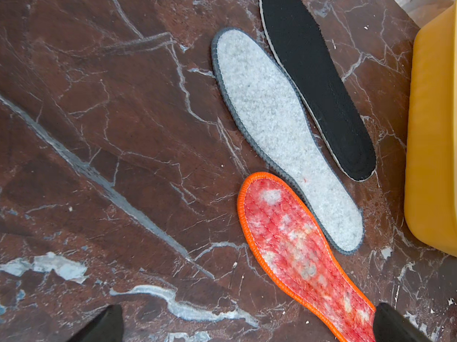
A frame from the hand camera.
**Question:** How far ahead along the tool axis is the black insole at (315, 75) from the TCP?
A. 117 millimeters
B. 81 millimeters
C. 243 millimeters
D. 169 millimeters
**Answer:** C.

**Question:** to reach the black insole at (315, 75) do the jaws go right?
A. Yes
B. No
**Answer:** A.

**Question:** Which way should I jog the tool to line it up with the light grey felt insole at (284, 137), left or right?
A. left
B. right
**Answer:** B.

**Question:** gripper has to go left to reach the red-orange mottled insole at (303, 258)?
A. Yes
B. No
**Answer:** B.

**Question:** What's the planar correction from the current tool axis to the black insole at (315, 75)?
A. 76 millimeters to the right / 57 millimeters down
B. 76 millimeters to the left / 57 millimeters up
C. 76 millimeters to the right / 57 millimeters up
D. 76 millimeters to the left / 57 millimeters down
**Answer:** C.

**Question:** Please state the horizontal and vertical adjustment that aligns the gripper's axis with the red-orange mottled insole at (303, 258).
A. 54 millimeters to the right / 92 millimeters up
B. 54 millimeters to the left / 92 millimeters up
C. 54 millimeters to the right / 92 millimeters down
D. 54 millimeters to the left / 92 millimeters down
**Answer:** C.

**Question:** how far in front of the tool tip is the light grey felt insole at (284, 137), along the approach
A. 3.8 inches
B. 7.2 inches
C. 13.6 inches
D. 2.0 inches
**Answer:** B.

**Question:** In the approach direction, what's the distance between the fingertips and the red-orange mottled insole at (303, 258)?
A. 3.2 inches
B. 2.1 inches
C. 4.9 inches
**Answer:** C.

